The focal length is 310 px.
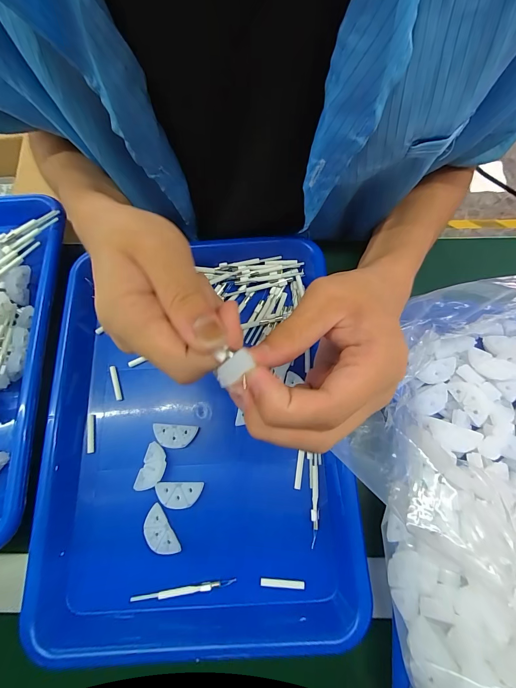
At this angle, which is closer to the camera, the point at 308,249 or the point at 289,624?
the point at 289,624

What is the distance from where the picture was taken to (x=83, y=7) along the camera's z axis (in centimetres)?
14.7

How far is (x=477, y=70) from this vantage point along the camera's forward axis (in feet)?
0.524

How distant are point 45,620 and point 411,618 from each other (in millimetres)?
249

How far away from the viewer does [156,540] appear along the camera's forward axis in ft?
0.802

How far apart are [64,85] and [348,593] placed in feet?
1.264

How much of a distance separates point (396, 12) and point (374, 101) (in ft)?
0.106

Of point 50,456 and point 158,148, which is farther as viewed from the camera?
point 50,456

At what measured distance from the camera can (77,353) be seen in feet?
0.937

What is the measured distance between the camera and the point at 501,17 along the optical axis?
5.62 inches

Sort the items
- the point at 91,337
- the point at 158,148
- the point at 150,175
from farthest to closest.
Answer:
the point at 91,337, the point at 150,175, the point at 158,148

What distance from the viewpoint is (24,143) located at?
859 millimetres

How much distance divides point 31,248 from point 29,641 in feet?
1.041

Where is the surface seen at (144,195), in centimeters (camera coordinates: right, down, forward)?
(-9.8, -12.8, 26.2)

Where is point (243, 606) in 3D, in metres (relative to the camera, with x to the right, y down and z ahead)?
(-0.011, 0.199, 0.233)

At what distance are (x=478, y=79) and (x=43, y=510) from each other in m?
0.397

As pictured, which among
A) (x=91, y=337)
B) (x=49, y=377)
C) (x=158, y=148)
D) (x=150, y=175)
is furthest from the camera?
(x=91, y=337)

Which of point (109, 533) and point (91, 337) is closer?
point (109, 533)

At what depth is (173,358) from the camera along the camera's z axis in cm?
14.5

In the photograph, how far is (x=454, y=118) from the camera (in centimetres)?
18.1

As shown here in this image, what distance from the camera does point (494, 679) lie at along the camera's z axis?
0.169 m

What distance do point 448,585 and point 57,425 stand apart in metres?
0.306

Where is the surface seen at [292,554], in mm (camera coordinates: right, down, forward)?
(27, 168, 244)
